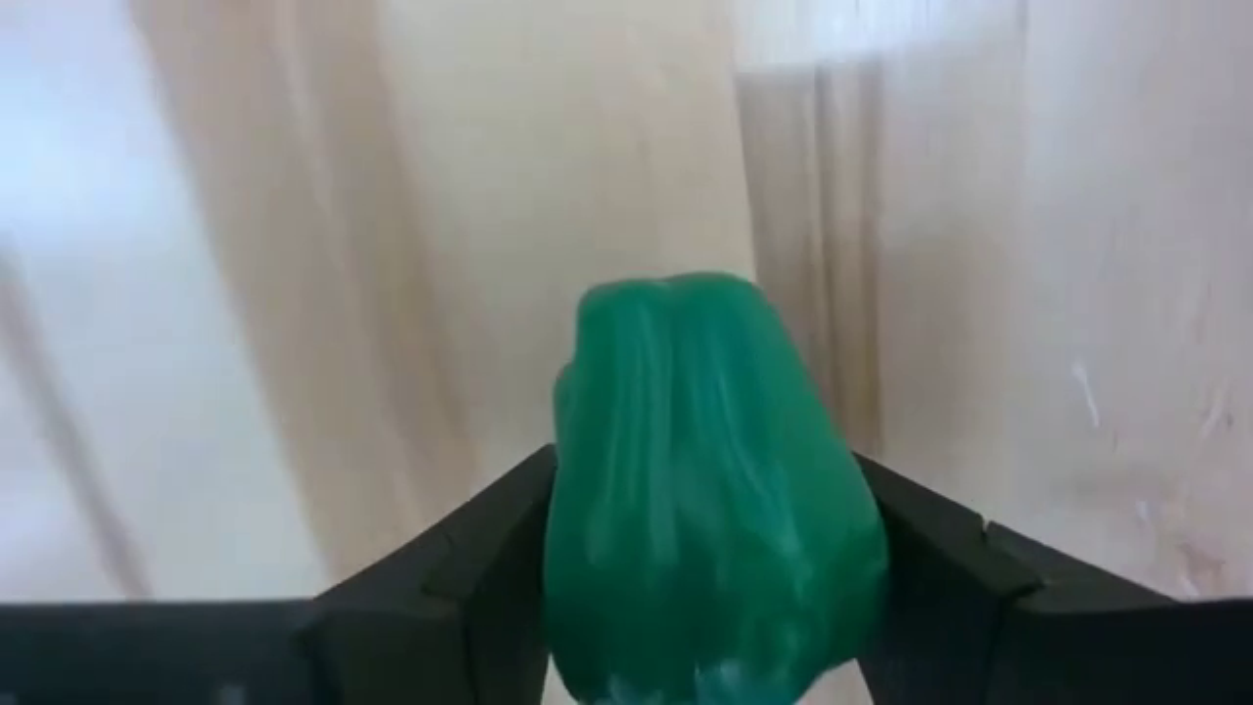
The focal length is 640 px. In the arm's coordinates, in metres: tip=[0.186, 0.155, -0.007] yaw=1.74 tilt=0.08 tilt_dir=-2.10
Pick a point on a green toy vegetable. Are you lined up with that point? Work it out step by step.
Green toy vegetable: at (707, 488)
Going straight down, the gripper lands at: (690, 466)
Gap right in the image ~ 0.001 m
Gap up in the image ~ 0.015 m (measured parallel to the ground, though from here the point appears below the landing spot)
Image right, in the arm's axes = (cos(yaw), sin(yaw)) = (cos(1.74), sin(1.74)) = (-0.168, 0.986)
Image up, in the arm's axes = (-sin(yaw), cos(yaw)) = (-0.986, -0.168)
Move = gap right * image right + gap up * image up = 0.001 * (-0.168, 0.986) + 0.015 * (-0.986, -0.168) = (-0.015, -0.002) m
Target = tip + move = (0.186, 0.155) + (-0.015, -0.002) = (0.171, 0.153) m
Distance to move = sqrt((-0.015)**2 + (-0.002)**2) = 0.015 m
Lined up (within 0.02 m)? 0.015 < 0.02, so yes
